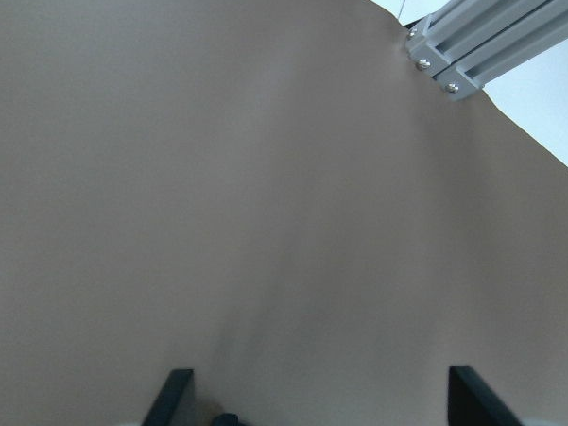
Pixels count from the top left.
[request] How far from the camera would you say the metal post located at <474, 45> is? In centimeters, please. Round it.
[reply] Maybe 31 centimeters.
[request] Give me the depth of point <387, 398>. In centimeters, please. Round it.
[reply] Roughly 27 centimeters from the viewpoint.
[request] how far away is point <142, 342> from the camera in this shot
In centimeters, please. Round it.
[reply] Somewhere near 22 centimeters.
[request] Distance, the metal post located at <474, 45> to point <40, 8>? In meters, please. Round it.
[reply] 0.28 meters
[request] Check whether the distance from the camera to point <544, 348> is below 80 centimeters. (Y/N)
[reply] Y
